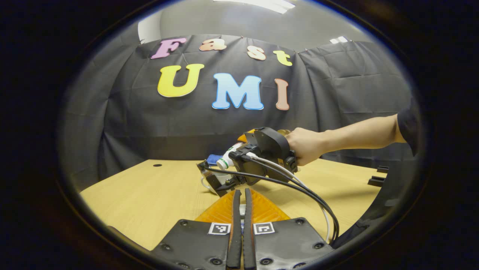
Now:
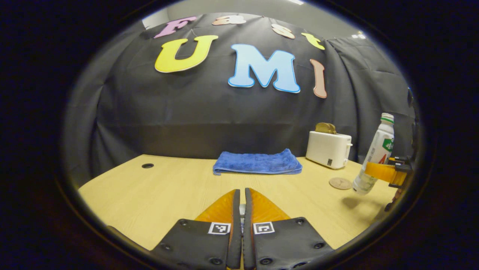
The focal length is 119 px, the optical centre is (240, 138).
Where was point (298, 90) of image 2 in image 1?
[262, 108]
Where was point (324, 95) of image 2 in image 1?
[286, 107]
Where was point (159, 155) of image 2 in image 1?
[162, 159]
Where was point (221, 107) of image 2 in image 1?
[208, 123]
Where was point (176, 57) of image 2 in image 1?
[174, 83]
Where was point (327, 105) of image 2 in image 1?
[290, 115]
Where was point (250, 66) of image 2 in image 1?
[226, 92]
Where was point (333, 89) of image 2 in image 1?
[296, 101]
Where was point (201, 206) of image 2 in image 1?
[200, 180]
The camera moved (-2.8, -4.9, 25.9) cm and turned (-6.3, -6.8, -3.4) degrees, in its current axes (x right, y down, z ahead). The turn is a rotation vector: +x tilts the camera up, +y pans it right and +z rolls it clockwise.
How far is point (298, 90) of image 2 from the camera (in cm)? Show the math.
Same point in image 1: (262, 108)
Lens distortion: too large to triangulate
Depth by eye: about 55.2 cm
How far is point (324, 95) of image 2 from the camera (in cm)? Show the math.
Same point in image 1: (286, 107)
Lens distortion: too large to triangulate
Depth by eye: about 58.8 cm
